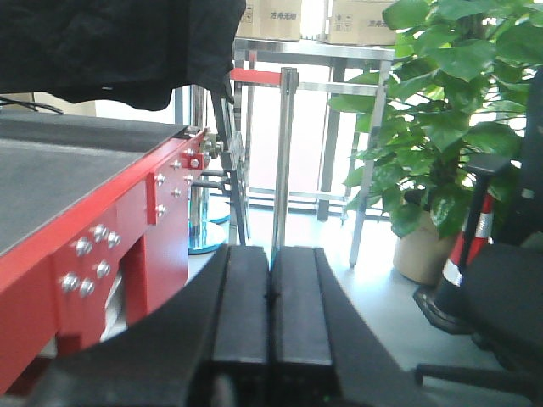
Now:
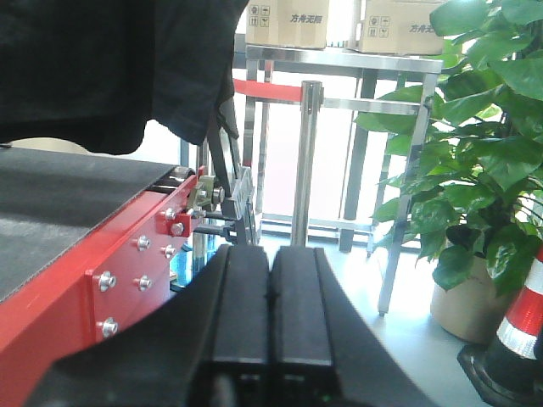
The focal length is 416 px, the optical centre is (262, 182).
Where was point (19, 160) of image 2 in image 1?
[76, 121]
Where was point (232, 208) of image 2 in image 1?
[229, 159]
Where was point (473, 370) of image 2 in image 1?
[425, 304]
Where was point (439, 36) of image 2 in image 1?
[391, 29]
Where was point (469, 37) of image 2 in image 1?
[416, 30]
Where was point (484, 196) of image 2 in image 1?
[426, 157]
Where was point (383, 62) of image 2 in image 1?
[347, 51]
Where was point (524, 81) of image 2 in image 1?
[452, 64]
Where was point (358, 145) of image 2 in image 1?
[332, 127]
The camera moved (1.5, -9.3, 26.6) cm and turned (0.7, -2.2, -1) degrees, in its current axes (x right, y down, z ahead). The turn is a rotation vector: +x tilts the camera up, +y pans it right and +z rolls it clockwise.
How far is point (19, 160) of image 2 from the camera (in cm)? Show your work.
Same point in image 1: (76, 121)
Lens distortion: small
Without the rotation = (76, 121) rotated by (-0.7, 2.2, 1) degrees = (96, 124)
Shift in x = 96 - 19 = 77 px
Pixels from centre = 96 - 262 = -166 px
Depth = (focal length · move right - pixels from centre · move ahead) / shift = (416 · 1.5 - (-166) · 26.6) / 77 = (624 - (-4415.6)) / 77 = 5039.6 / 77 = 65.4 cm
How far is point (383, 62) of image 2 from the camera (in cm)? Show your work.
Same point in image 1: (347, 51)
Lens distortion: small
Without the rotation = (347, 51) rotated by (-0.7, 2.2, 1) degrees = (366, 57)
Shift in x = 366 - 383 = -17 px
Pixels from centre = 366 - 262 = 104 px
Depth = (focal length · move right - pixels from centre · move ahead) / shift = (416 · 1.5 - 104 · 26.6) / (-17) = (624 - 2766.4) / (-17) = -2142.4 / (-17) = 126.0 cm
